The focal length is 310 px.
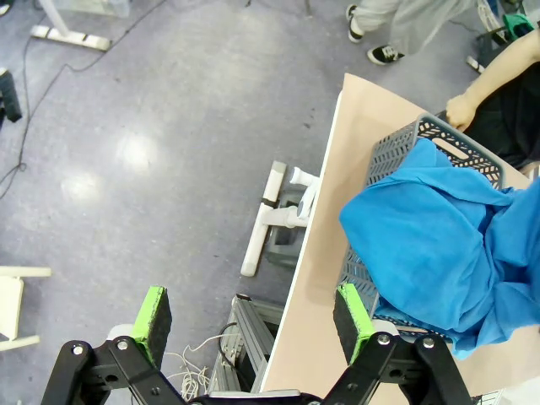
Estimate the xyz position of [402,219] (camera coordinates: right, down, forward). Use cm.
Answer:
(15.1, 1.8, 33.0)

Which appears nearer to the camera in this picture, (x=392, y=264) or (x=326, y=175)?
(x=392, y=264)

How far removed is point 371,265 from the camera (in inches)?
13.40

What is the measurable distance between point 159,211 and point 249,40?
35.33 inches

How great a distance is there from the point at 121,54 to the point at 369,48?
1281mm

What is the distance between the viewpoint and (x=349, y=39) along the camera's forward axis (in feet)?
4.785

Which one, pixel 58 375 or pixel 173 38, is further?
pixel 173 38

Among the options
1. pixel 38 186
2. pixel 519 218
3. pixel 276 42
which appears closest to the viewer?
pixel 519 218

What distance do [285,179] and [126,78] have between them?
2.831 ft

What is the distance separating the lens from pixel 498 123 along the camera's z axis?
67.6 centimetres

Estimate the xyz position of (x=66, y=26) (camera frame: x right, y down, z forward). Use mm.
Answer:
(-970, -839, 1039)

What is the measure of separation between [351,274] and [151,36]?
1.383 m

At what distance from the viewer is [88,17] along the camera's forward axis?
1.153 meters

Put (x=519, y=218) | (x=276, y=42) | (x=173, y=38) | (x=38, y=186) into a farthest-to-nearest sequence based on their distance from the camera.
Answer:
1. (x=276, y=42)
2. (x=173, y=38)
3. (x=38, y=186)
4. (x=519, y=218)

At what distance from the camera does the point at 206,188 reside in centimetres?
126.9

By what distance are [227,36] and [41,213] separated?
1.190m

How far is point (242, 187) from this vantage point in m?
1.304

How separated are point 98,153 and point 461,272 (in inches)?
52.45

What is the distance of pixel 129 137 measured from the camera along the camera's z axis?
1199mm

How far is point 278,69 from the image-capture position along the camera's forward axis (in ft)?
4.456

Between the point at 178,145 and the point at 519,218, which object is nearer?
the point at 519,218

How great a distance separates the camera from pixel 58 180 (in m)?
1.119

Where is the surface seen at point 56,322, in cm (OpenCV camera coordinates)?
(-98.2, 54.6, 108.6)
